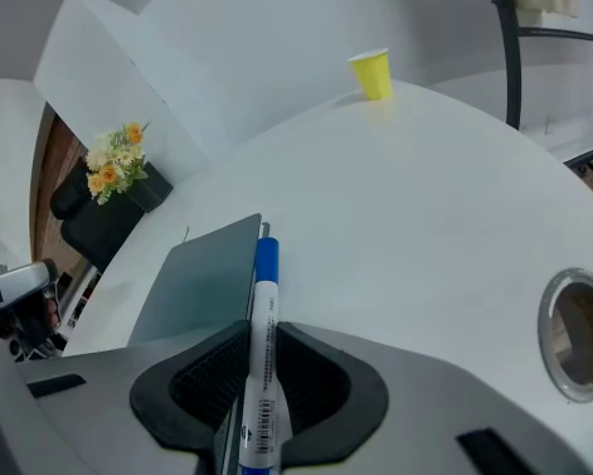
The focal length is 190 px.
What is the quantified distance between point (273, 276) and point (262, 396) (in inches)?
2.97

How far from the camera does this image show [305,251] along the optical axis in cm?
14.5

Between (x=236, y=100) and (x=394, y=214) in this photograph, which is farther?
(x=236, y=100)

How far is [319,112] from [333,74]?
0.27m

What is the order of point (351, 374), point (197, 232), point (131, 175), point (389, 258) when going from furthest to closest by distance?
point (131, 175) > point (197, 232) > point (389, 258) > point (351, 374)

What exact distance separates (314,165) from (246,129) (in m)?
0.33

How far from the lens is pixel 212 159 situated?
492 millimetres

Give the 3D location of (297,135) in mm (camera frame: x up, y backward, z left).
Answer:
(184, -319, -7)

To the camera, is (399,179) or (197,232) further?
(197,232)

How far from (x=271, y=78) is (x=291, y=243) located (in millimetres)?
468

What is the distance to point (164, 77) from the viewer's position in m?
0.31

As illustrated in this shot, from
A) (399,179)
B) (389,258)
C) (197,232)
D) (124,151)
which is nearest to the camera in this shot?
(389,258)

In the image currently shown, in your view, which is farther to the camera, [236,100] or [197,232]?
[236,100]

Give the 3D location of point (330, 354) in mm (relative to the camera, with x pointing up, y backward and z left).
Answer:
(-49, -74, -15)

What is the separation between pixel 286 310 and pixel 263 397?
0.179 ft

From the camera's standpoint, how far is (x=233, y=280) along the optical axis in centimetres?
13.7

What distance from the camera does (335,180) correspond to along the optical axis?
7.33 inches

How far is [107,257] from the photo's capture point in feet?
2.23

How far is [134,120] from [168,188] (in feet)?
0.78

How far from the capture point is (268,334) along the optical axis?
0.11 metres

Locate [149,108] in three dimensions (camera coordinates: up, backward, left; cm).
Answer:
(35.3, -35.4, 38.9)

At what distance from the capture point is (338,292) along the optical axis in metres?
0.11

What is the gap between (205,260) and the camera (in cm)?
16.9
